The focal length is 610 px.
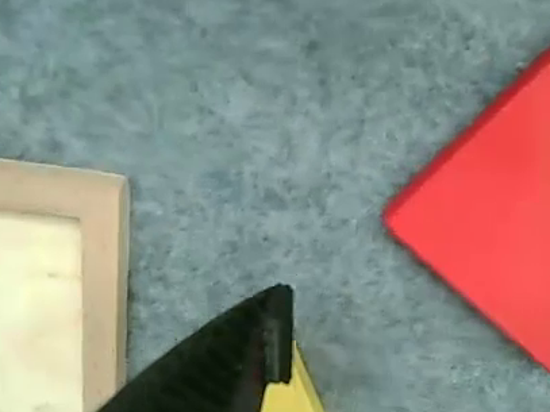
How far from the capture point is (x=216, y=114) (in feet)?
0.506

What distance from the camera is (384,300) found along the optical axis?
6.61 inches

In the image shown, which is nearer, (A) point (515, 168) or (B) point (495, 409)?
(A) point (515, 168)

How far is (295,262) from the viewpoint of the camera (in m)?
0.167

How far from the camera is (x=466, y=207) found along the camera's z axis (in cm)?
14.9

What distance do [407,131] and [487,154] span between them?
20mm

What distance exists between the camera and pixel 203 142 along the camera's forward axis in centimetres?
15.8

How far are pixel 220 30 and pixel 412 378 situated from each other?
0.111m

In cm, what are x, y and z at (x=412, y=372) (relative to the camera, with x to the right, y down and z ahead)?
(4.0, 4.8, 17.6)

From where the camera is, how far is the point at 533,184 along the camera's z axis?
0.145 meters

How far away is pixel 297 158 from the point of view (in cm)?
15.6

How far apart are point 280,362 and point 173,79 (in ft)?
0.253

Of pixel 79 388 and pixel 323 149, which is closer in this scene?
pixel 323 149

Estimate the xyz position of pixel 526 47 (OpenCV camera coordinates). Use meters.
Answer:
(0.060, -0.038, 0.140)

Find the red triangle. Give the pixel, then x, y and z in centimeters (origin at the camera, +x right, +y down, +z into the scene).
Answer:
[514,204], at (6.0, 0.0, 14.8)

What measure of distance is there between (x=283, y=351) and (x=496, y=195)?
71 mm

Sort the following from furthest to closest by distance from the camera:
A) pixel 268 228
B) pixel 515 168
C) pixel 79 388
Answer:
pixel 79 388, pixel 268 228, pixel 515 168

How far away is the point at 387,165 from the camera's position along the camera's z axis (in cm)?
15.4
